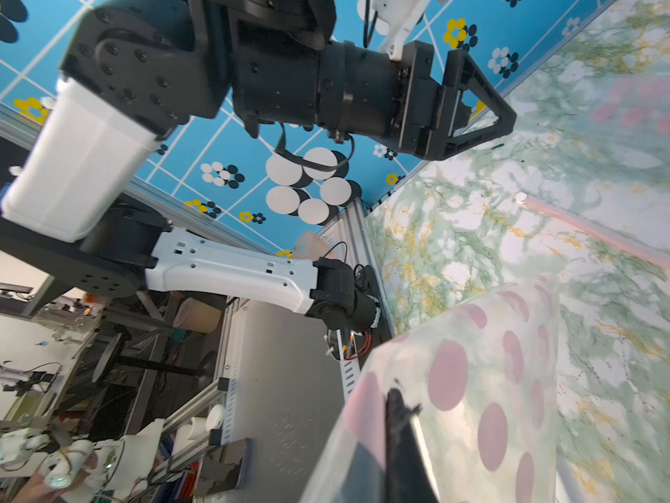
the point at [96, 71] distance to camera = 18 cm
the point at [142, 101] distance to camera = 19 cm
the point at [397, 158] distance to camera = 64 cm
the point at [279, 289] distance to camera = 40 cm
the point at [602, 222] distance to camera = 30 cm
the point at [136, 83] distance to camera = 18 cm
